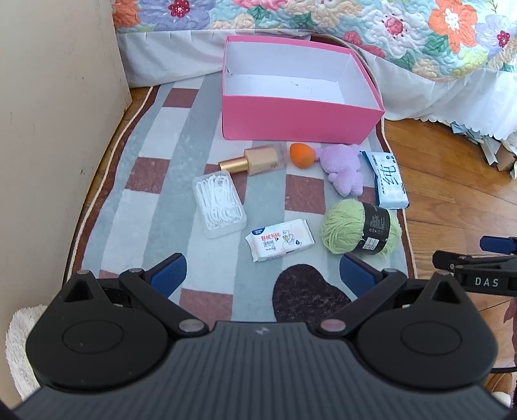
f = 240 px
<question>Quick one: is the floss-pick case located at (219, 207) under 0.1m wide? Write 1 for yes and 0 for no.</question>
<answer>1</answer>
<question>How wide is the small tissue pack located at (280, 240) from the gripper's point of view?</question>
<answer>about 4cm</answer>
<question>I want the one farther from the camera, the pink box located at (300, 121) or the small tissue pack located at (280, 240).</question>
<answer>the pink box</answer>
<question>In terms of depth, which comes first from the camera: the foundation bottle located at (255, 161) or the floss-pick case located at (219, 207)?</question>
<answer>the floss-pick case</answer>
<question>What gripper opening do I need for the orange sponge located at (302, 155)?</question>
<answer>about 4cm</answer>
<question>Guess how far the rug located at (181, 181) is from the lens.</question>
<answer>about 38cm</answer>
